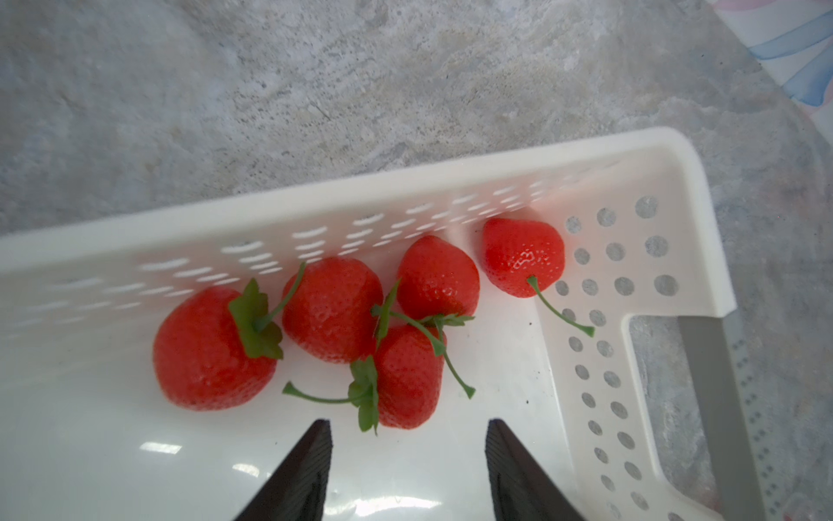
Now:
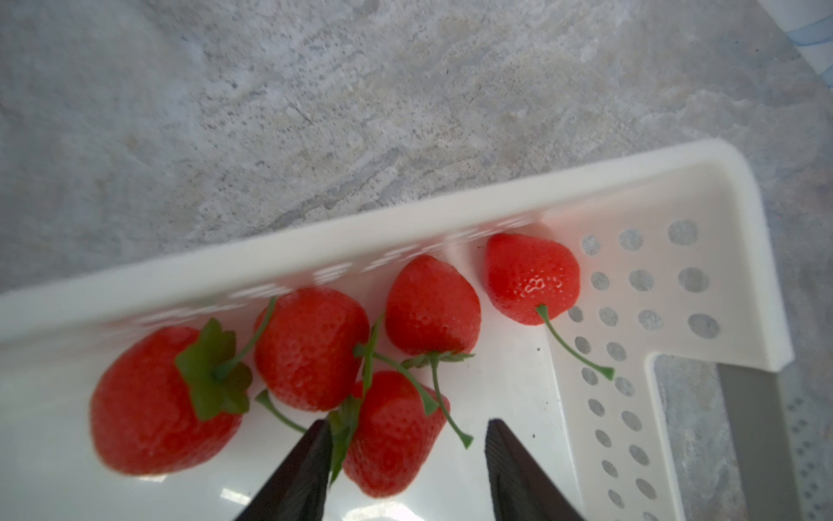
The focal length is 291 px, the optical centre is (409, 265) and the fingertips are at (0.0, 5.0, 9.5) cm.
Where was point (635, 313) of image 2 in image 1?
[612, 281]
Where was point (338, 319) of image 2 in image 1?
[360, 280]
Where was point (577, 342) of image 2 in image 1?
[564, 313]
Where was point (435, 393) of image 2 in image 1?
[442, 347]
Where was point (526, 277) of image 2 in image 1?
[518, 251]
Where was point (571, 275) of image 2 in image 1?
[557, 249]
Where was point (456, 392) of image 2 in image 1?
[458, 357]
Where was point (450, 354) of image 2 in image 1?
[453, 317]
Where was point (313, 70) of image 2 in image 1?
[331, 74]
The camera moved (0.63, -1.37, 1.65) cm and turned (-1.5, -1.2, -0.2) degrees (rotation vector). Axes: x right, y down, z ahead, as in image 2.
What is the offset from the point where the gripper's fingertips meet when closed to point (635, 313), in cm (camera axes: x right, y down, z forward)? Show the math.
Match in image 1: (612, 281)
Lens distortion: small
Without the rotation = (612, 281) rotated by (1.5, 1.2, 0.2) degrees = (621, 274)
Disparity in y = 274 − 313 = -39 px
Pixels from centre = 274 − 265 = 9 px
Depth = (focal length × move down − pixels from centre × move ahead) ÷ disparity = (291 × (-1.37) − 9 × 1.65) ÷ (-39) = (-398.67 − 14.85) ÷ (-39) = -413.52 ÷ (-39) = 10.6 cm
Right of the camera ≈ 8.3 cm
Down from the camera ≈ 1.6 cm
Offset = (right, down, depth) − fingertips = (8.3, 1.6, 10.6) − (0.0, 5.0, 9.5) = (8.3, -3.4, 1.1) cm
If I closed now, would that point be between the fingertips? no
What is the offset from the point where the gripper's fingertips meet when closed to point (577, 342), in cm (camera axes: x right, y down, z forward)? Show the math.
Match in image 1: (564, 313)
Lens distortion: small
Without the rotation = (564, 313) rotated by (1.5, 1.2, 0.2) degrees = (571, 306)
Disparity in y = 306 − 342 = -36 px
Pixels from centre = 306 − 265 = 41 px
Depth = (focal length × move down − pixels from centre × move ahead) ÷ disparity = (291 × (-1.37) − 41 × 1.65) ÷ (-36) = (-398.67 − 67.65) ÷ (-36) = -466.32 ÷ (-36) = 13.0 cm
Right of the camera ≈ 7.5 cm
Down from the camera ≈ 3.2 cm
Offset = (right, down, depth) − fingertips = (7.5, 3.2, 13.0) − (0.0, 5.0, 9.5) = (7.5, -1.8, 3.5) cm
If I closed now, would that point be between the fingertips? no
